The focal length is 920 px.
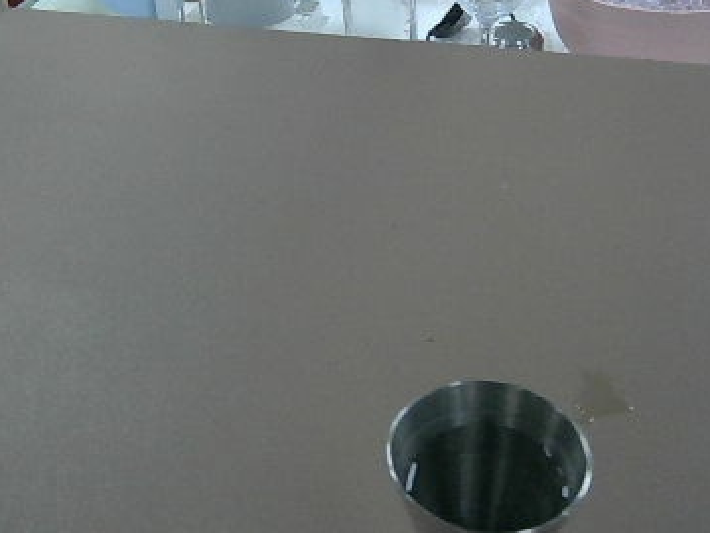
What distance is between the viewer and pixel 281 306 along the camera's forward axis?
43.9cm

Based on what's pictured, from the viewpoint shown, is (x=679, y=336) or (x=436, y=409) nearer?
(x=436, y=409)

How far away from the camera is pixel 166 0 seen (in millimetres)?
764

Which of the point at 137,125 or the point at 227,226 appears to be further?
the point at 137,125

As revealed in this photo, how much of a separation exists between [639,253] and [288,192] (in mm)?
194

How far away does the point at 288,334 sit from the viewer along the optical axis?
0.424 metres

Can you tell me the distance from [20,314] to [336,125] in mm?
226

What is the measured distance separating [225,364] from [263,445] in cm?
5.2

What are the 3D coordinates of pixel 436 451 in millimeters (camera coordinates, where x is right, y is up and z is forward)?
(21, -46, 231)

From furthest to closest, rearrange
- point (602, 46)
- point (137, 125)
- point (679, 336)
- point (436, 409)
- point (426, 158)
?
point (602, 46) → point (137, 125) → point (426, 158) → point (679, 336) → point (436, 409)

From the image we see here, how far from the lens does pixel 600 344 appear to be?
40.9 centimetres

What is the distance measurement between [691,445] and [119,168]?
35.3 centimetres

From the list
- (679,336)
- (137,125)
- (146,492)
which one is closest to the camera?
(146,492)

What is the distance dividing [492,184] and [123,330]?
21.6cm

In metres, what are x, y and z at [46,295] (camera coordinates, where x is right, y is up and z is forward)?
(-0.149, -0.014, 0.454)

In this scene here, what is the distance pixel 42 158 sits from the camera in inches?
22.04

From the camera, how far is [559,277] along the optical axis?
1.466 ft

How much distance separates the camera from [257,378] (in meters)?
0.402

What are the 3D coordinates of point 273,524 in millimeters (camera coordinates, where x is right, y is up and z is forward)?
(-30, -94, 341)

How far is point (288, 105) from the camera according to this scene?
0.600 m

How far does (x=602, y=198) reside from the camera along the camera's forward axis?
0.500m

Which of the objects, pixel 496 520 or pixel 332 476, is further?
pixel 332 476

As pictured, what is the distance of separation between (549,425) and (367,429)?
158mm
